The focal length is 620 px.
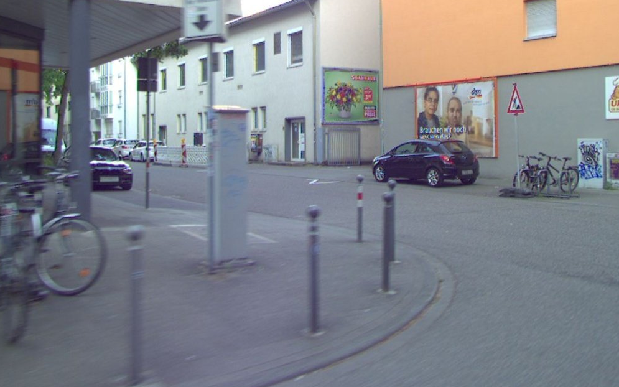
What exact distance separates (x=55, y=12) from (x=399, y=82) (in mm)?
17716

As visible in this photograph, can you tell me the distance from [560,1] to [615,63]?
2.59m

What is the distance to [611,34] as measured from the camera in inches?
719

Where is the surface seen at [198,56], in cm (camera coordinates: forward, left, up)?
(4384, 813, 952)

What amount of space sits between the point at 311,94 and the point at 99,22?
73.0ft

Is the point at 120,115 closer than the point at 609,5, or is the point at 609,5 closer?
the point at 609,5

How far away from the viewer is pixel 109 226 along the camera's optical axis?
8.84 m

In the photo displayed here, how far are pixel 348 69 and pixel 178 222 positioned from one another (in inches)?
936

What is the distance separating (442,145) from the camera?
19475 mm

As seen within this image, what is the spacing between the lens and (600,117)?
18886 mm

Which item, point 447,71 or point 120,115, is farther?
point 120,115

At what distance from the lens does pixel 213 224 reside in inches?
254

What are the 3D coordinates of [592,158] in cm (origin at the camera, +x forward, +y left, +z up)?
(1882, -828, 101)

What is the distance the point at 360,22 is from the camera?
32.5 m

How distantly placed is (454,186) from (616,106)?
5.09m

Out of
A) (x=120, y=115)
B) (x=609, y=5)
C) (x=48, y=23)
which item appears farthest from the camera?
(x=120, y=115)

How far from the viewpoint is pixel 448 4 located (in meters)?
22.9

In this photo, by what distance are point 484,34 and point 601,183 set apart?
20.9ft

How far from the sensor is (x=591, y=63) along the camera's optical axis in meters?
18.9

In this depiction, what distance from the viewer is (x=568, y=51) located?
19386 millimetres

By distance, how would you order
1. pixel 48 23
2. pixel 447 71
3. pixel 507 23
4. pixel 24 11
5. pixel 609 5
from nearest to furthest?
pixel 24 11
pixel 48 23
pixel 609 5
pixel 507 23
pixel 447 71

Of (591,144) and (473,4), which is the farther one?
(473,4)

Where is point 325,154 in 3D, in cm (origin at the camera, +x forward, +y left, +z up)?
(3165, -79, 194)
